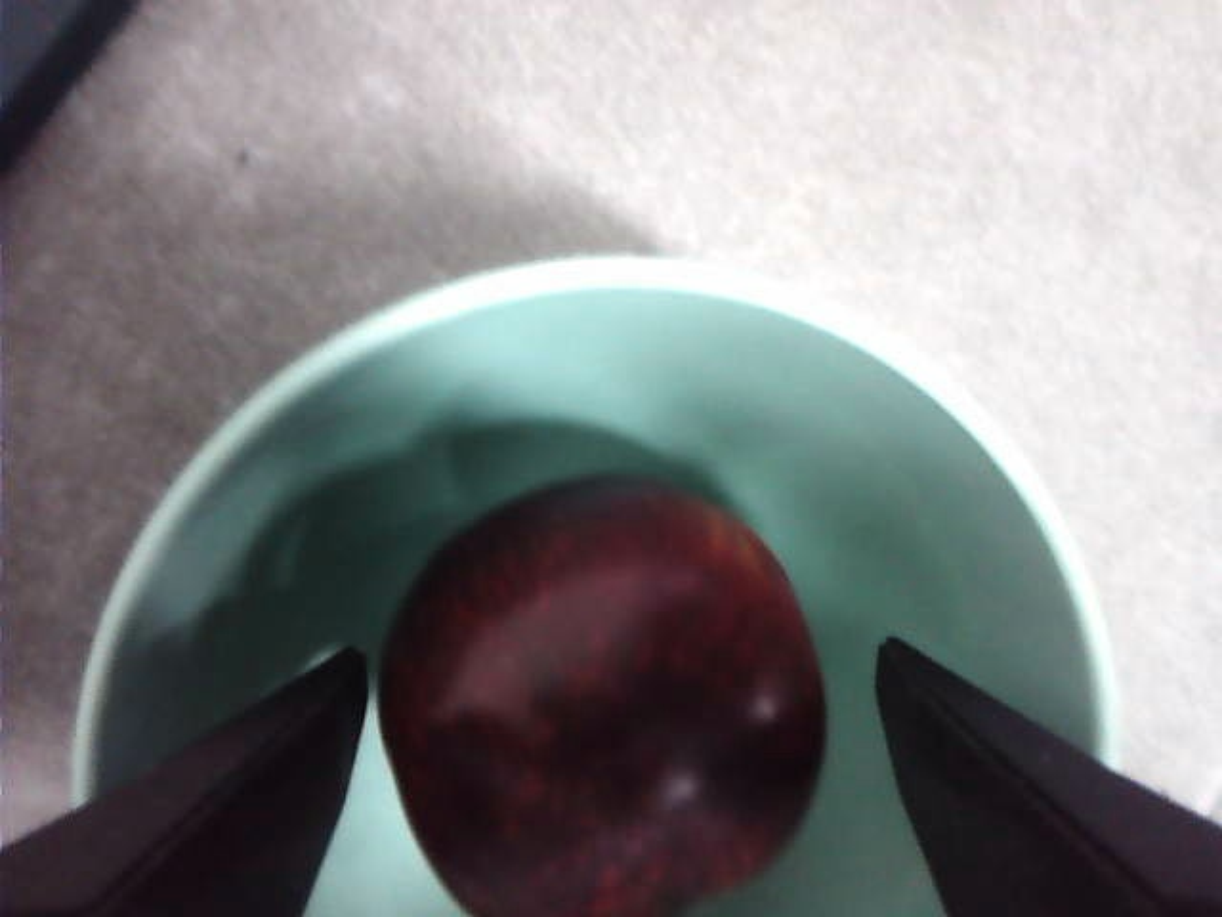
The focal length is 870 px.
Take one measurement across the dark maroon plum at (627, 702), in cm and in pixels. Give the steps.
Real size: about 5.6 cm
Edges: (380, 723), (821, 686)
Size in the image = sqrt((821 - 380)^2 + (723 - 686)^2) = 443 px
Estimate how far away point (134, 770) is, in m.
0.094
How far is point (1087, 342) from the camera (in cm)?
17.4
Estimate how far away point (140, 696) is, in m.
0.094
